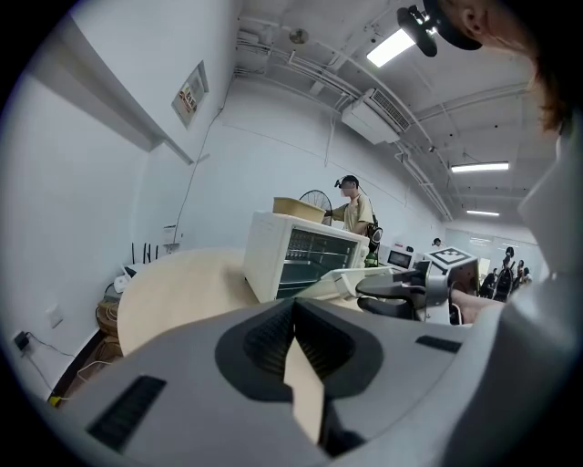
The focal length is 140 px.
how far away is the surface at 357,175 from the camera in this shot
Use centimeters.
221.9 centimeters.
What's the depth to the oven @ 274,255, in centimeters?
32.9 centimeters.
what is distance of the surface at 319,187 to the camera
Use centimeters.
198.9 centimeters.
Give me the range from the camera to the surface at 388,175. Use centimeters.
250.7 centimeters.
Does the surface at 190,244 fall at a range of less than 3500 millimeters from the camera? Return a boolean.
True
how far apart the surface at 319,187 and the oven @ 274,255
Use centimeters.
187.8 centimeters.
